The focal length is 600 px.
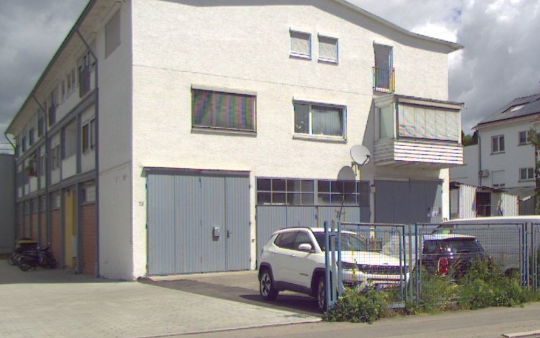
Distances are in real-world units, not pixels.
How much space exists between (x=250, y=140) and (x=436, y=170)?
9.19 m

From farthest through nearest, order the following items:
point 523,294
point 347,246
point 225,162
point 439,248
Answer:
point 225,162 → point 523,294 → point 439,248 → point 347,246

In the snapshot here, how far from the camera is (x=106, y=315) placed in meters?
9.67

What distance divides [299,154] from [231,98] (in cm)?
324

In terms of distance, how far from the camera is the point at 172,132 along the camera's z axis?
20.6 metres

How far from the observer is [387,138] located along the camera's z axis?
23.6 metres

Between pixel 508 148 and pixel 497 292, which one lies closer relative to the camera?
pixel 497 292

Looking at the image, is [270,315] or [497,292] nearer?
[270,315]

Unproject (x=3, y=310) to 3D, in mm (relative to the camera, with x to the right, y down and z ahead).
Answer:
(-4784, 2456, 11023)

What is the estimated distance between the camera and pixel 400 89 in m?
25.5

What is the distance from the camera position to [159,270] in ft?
65.3

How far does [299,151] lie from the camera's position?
23.0 m

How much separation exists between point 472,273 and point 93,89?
709 inches

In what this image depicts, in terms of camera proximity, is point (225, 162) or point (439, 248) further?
point (225, 162)

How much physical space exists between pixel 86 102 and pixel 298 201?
1074cm

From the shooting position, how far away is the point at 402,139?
2369 cm

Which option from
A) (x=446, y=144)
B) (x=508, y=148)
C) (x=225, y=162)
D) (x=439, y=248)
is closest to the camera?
(x=439, y=248)

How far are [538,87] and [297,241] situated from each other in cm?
4259

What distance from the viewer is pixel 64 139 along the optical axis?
32626mm

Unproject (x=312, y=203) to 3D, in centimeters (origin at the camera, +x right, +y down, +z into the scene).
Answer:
(167, 130, 2310)

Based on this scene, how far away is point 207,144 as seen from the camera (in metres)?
21.2

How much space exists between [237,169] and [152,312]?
1181cm

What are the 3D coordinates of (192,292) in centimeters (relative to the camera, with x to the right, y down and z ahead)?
(-176, 270, 1371)
